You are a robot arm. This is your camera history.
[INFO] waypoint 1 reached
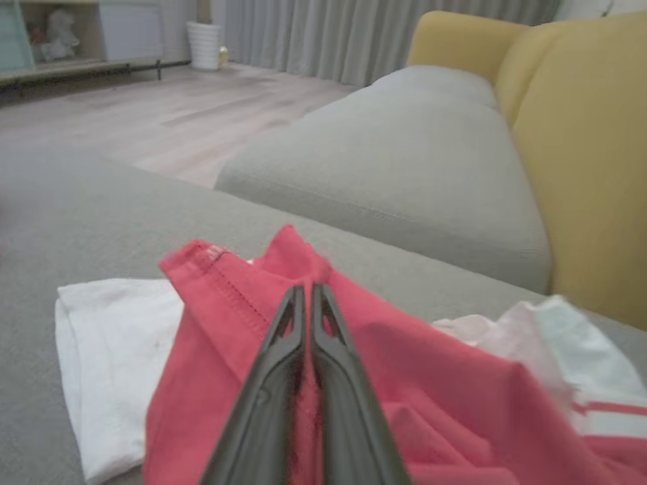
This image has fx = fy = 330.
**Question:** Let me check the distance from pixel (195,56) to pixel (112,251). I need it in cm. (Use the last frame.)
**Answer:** 347

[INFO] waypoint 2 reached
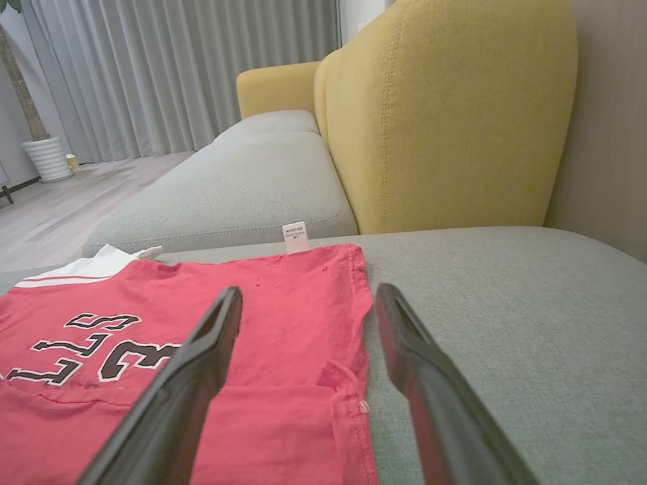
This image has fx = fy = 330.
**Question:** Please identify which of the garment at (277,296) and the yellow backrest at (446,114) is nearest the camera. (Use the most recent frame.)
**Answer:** garment

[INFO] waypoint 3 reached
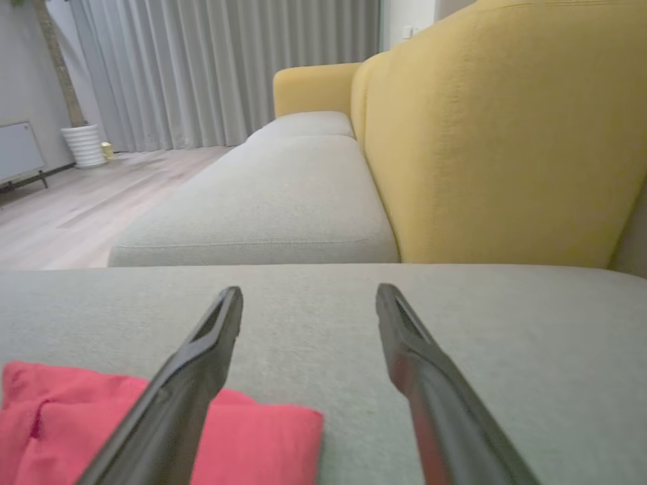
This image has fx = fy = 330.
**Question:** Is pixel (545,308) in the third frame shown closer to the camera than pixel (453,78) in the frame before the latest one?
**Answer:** yep

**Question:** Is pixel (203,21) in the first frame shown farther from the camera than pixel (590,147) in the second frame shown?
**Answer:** yep

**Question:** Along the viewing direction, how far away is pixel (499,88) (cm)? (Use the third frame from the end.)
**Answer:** 184

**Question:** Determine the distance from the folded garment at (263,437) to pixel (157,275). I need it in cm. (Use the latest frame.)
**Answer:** 30

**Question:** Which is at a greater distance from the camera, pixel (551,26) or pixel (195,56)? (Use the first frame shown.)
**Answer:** pixel (195,56)

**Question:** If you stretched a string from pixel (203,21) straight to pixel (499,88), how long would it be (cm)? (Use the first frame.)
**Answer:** 263

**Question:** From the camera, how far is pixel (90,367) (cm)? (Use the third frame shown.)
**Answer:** 25

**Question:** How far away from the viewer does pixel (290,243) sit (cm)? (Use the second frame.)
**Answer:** 35

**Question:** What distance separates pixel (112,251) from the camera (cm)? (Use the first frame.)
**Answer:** 26

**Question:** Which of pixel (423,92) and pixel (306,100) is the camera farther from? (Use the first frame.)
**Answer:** pixel (306,100)

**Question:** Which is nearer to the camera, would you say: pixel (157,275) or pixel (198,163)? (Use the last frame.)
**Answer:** pixel (157,275)

